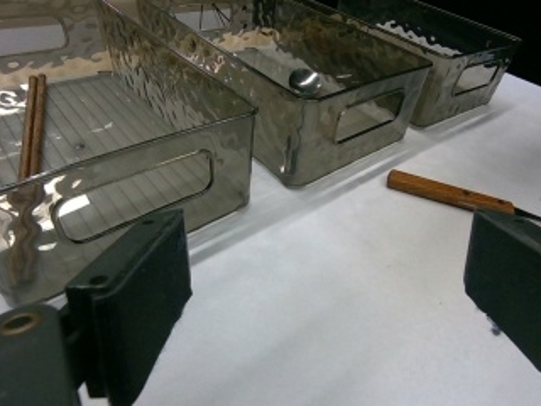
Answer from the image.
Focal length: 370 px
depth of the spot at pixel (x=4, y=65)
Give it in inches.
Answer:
13.9 in
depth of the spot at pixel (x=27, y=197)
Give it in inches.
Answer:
6.5 in
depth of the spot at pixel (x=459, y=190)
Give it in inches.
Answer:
11.1 in
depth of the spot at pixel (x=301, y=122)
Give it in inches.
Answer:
9.6 in
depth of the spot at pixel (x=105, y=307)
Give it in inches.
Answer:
2.5 in
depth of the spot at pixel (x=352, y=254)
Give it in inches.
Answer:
9.5 in
